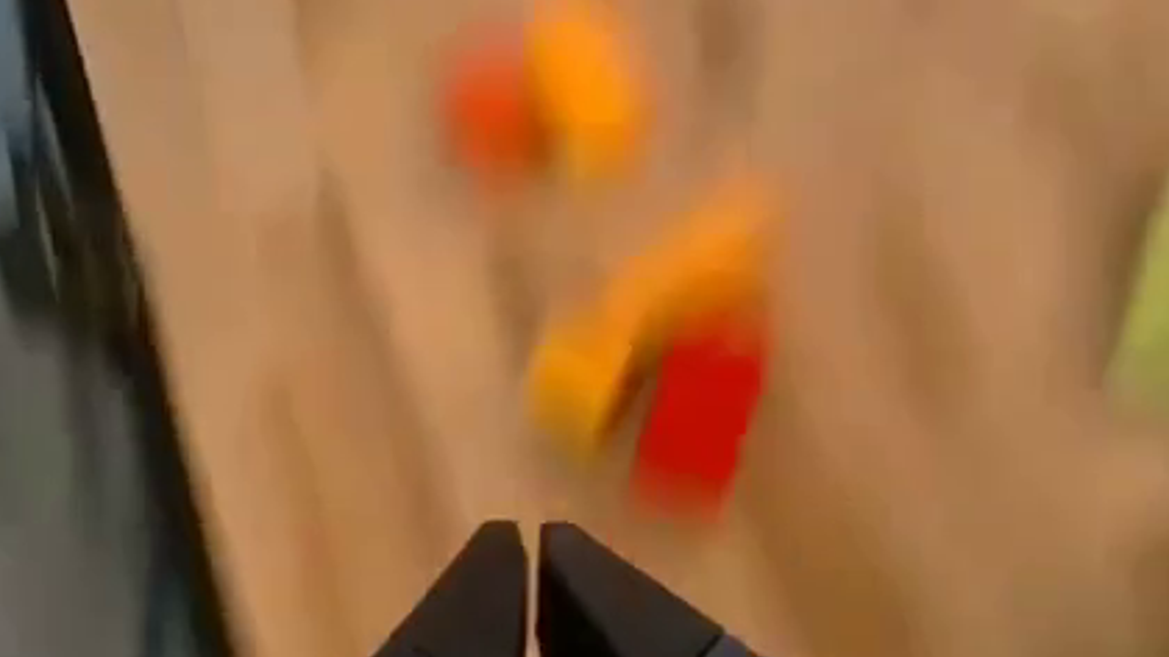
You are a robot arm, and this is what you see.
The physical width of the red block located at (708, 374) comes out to 0.028 m.
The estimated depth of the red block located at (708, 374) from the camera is 0.270 m.
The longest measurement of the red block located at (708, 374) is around 0.056 m.
